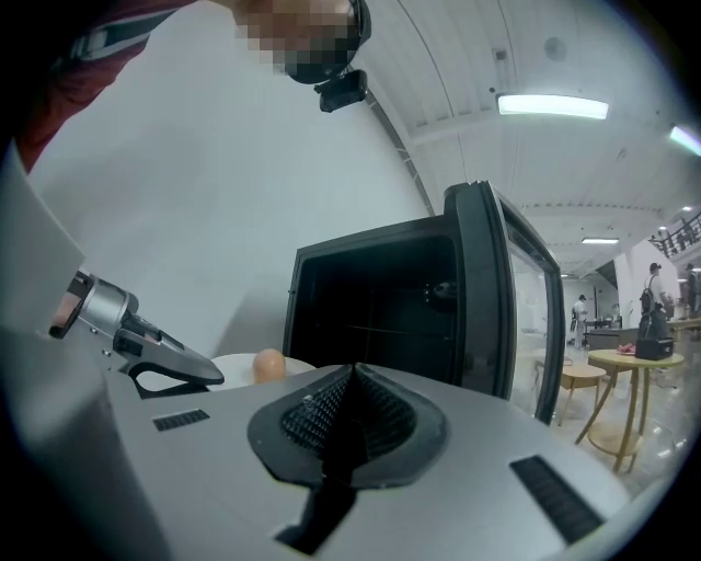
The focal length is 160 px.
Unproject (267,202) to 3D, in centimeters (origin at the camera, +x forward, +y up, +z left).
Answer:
(59.6, 31.1, 34.3)

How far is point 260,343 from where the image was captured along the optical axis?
49.6cm

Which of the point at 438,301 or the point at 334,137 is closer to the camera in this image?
the point at 438,301

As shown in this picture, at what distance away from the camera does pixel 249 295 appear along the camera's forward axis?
50.1 cm

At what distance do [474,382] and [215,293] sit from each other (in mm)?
614

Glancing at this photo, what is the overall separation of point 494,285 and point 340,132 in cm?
155.0

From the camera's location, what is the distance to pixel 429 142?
1945mm

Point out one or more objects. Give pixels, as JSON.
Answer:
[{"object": "egg", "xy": [269, 363]}, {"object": "plate", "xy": [232, 365]}]

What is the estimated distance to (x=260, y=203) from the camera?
567 millimetres

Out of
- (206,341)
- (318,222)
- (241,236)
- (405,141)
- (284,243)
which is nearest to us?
(206,341)

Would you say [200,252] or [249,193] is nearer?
[200,252]

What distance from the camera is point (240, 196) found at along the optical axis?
49.9 cm

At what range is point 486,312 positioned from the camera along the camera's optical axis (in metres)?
0.146

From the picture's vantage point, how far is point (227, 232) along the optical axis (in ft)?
1.513

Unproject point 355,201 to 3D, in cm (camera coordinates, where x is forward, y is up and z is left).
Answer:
(117.8, 58.4, -2.6)

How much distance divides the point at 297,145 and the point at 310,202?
341mm

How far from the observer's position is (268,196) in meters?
0.601

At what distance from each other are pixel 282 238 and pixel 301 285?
1.059ft
